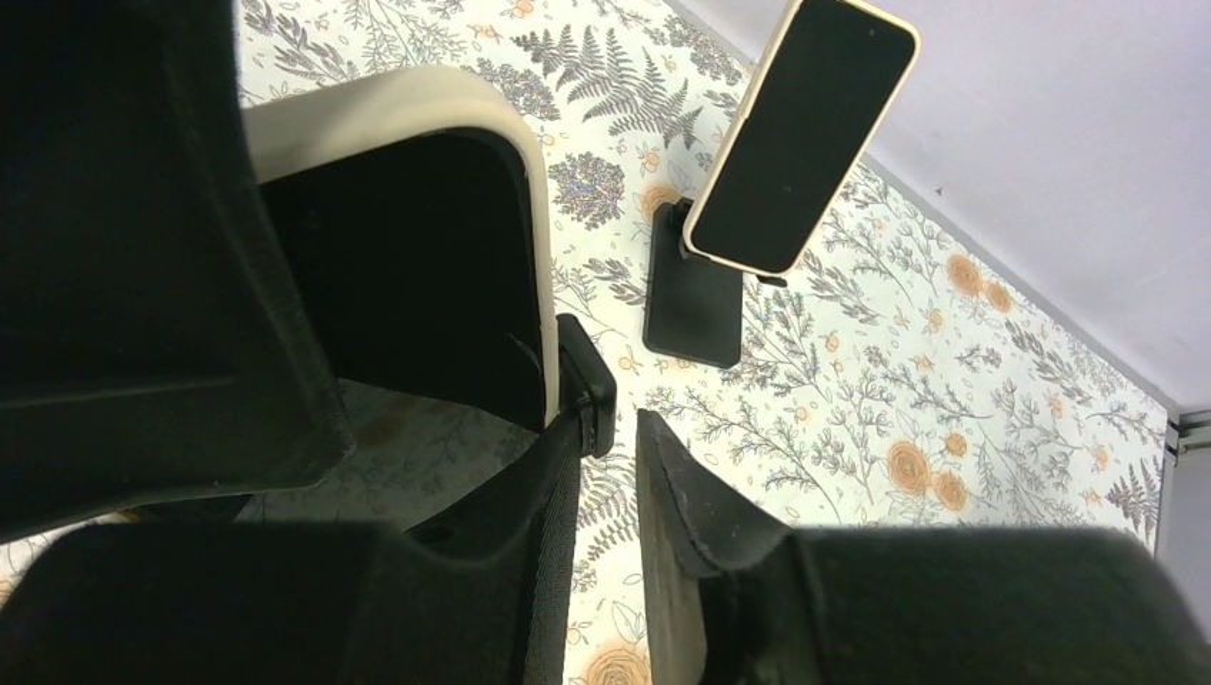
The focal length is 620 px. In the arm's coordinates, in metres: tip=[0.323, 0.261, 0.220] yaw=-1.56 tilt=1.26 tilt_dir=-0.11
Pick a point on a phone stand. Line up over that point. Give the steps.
Phone stand: pixel (696, 286)
Going straight down, the gripper lands at: (608, 425)
Error right in the image: about 0.136 m
Error up in the image: about 0.159 m
Image right, in the arm's axes = (cos(yaw), sin(yaw)) = (cos(-1.56), sin(-1.56)) = (0.011, -1.000)
Image up, in the arm's axes = (-sin(yaw), cos(yaw)) = (1.000, 0.011)
Move = error right * image right + error up * image up = 0.136 * (0.011, -1.000) + 0.159 * (1.000, 0.011) = (0.160, -0.134) m
Target = tip + move = (0.323, 0.261) + (0.160, -0.134) = (0.483, 0.127) m
Length of the move = sqrt(0.160^2 + (-0.134)^2) = 0.209 m
Lined up already (within 0.02 m)? 0.209 >= 0.02, so no
